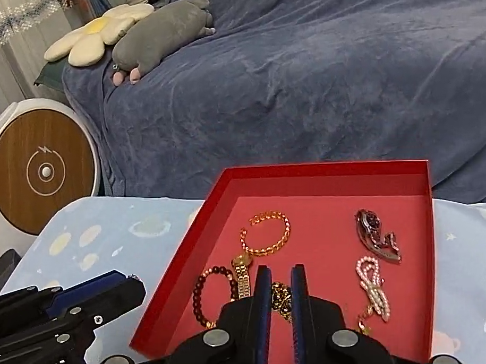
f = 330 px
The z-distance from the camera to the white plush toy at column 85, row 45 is 102.3cm.
